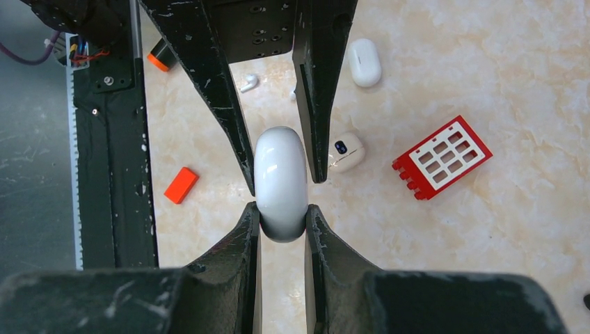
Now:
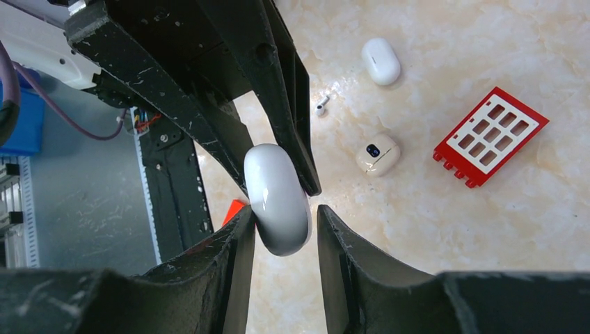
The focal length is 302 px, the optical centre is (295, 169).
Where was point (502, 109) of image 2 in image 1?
[460, 136]
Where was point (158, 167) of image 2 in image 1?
[94, 112]
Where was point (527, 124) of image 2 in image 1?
[476, 154]
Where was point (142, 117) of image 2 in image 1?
[81, 49]
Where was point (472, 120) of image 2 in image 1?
[435, 139]
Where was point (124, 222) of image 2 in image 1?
[36, 167]
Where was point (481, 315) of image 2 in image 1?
on the gripper
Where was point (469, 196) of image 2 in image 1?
[414, 206]
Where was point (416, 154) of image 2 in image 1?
[377, 159]
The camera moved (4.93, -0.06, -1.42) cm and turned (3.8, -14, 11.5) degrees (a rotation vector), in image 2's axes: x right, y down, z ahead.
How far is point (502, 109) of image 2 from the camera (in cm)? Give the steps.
Match in image 1: (460, 136)
Lens distortion: small
Corrected for the turn = (460, 136) rotated by (-3.8, 14, -11.5) degrees = (560, 106)
Disparity in x = 560 - 502 = 58 px
Pixels from centre = 560 - 295 = 265 px
Depth = (focal length * move right - pixels from centre * move ahead) / disparity = (302 * 4.93 - 265 * (-1.42)) / 58 = (1488.86 - (-376.3)) / 58 = 1865.16 / 58 = 32.2 cm
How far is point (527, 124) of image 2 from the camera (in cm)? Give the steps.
Match in image 1: (476, 154)
Lens distortion: small
Corrected for the turn = (476, 154) rotated by (-3.8, 14, -11.5) degrees = (588, 122)
Disparity in x = 588 - 527 = 61 px
Pixels from centre = 588 - 295 = 293 px
Depth = (focal length * move right - pixels from centre * move ahead) / disparity = (302 * 4.93 - 293 * (-1.42)) / 61 = (1488.86 - (-416.06)) / 61 = 1904.92 / 61 = 31.2 cm
